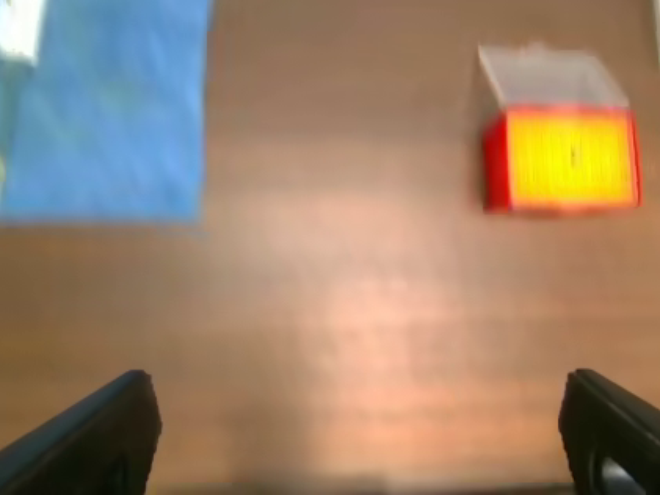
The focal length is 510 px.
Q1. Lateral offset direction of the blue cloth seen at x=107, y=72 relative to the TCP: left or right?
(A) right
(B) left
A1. (B) left

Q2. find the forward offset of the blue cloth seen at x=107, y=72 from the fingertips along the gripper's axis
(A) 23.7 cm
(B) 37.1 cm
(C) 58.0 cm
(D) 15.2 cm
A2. (B) 37.1 cm

